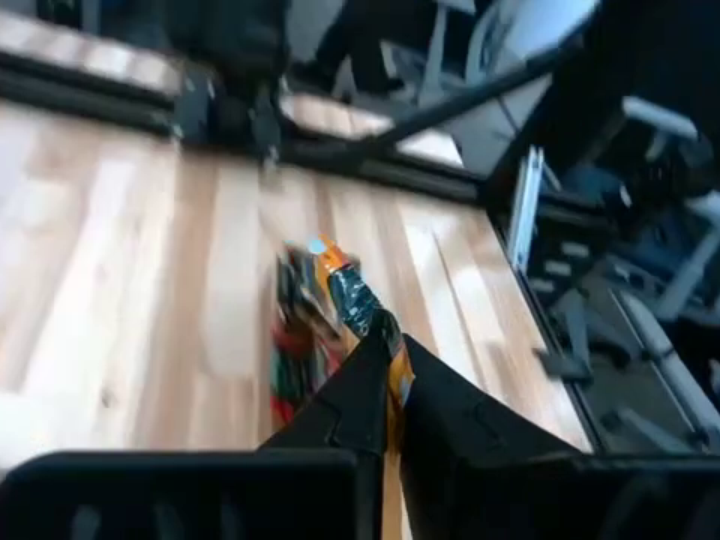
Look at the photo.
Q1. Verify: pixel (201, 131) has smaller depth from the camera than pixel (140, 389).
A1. no

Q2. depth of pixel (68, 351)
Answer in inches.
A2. 13 inches

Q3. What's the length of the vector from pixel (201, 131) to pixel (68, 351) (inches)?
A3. 12 inches

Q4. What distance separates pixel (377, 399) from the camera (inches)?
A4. 3 inches

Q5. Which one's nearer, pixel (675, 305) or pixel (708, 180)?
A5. pixel (708, 180)

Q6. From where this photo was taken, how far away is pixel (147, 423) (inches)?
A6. 13 inches

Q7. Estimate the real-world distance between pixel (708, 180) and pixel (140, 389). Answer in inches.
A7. 32 inches

